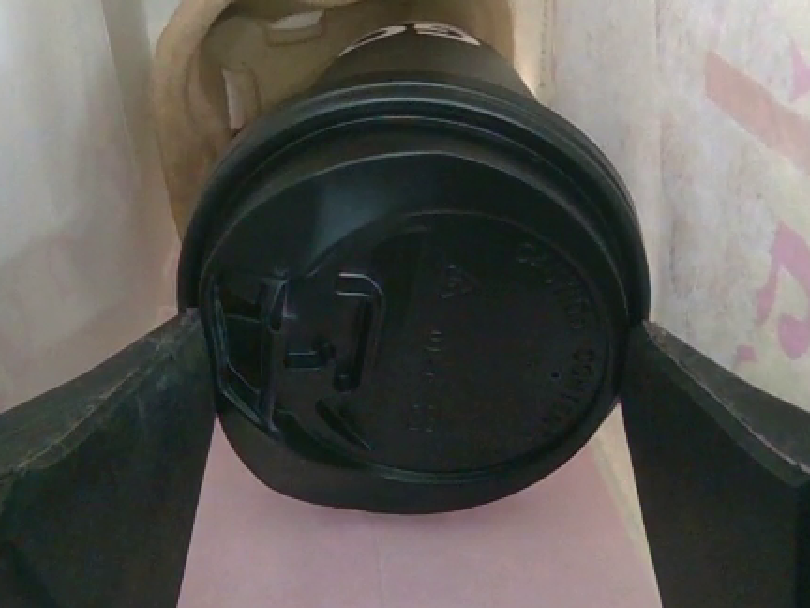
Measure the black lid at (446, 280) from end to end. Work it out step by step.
Real size: about 7.5 cm
Endpoints: (215, 353), (634, 222)
Apparent size = sqrt((634 - 215)^2 + (353 - 222)^2) = 439 px
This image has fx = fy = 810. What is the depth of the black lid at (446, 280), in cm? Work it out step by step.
Depth = focal length * real size / apparent size = 810 * 7.5 / 439 = 13.8 cm
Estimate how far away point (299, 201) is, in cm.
12.8
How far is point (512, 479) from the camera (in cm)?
15.6
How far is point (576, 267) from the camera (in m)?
0.132
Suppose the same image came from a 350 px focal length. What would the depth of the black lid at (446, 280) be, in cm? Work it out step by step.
Depth = focal length * real size / apparent size = 350 * 7.5 / 439 = 6.0 cm
